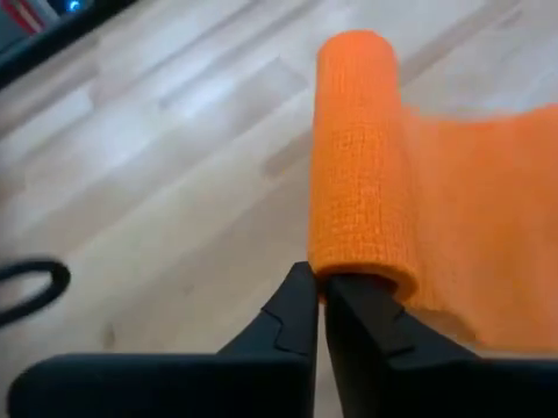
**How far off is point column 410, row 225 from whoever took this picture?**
10.4cm

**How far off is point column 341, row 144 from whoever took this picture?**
11.0cm

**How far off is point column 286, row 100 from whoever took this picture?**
23.0cm

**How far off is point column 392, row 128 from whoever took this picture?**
11.6cm

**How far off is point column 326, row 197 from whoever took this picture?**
10.3cm

